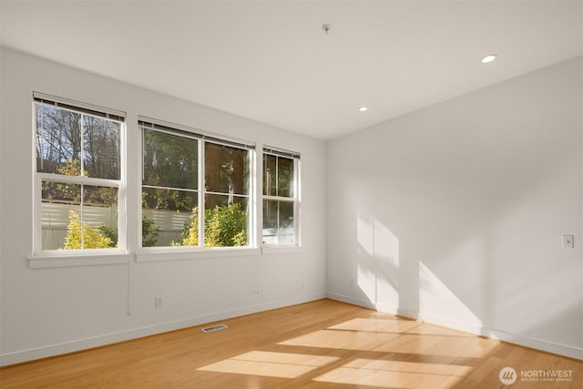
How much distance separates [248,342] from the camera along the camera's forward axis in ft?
11.8

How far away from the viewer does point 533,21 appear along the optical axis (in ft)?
9.12

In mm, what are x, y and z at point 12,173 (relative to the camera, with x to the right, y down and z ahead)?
(-2474, -186, 2965)

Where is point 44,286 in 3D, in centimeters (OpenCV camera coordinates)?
(-227, 84, 307)

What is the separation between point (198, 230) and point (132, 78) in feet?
6.23

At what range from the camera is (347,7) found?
251 centimetres

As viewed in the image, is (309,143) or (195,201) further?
(309,143)

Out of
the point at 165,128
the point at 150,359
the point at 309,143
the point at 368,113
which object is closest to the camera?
the point at 150,359

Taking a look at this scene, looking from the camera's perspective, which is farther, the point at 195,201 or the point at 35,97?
the point at 195,201

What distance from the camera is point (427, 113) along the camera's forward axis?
4.55 meters

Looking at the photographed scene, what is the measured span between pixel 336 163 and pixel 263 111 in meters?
1.76

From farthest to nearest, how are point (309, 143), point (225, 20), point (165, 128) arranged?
1. point (309, 143)
2. point (165, 128)
3. point (225, 20)

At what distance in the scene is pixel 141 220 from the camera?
12.4 feet

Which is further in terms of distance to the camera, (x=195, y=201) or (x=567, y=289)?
(x=195, y=201)

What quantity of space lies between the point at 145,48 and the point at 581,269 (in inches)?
180

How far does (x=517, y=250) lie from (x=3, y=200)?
506 cm

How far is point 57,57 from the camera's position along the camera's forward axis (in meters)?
3.12

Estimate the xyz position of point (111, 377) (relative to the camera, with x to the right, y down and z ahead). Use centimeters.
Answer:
(-148, 151, 275)

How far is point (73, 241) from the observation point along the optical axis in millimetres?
3334

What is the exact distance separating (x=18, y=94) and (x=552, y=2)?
178 inches

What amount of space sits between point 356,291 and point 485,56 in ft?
11.9

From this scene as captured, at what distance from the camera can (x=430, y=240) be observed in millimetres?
4398

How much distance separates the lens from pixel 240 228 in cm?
477
